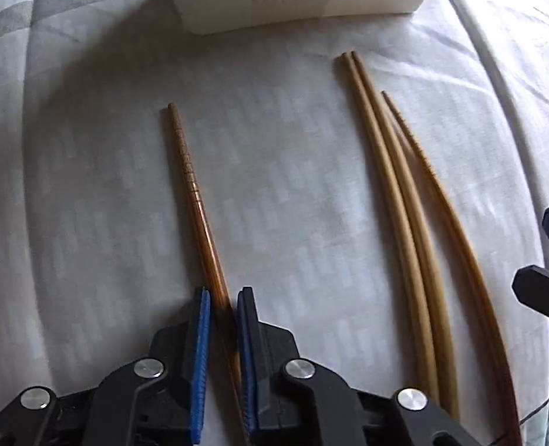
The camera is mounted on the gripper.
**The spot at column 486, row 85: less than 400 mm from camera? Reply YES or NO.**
YES.

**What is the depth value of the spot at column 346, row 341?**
Roughly 135 mm.

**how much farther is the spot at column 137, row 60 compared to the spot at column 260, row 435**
Estimated 72 mm.

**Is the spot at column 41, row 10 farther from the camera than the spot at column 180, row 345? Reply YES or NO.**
YES.

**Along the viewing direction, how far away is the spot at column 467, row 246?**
Roughly 146 mm.

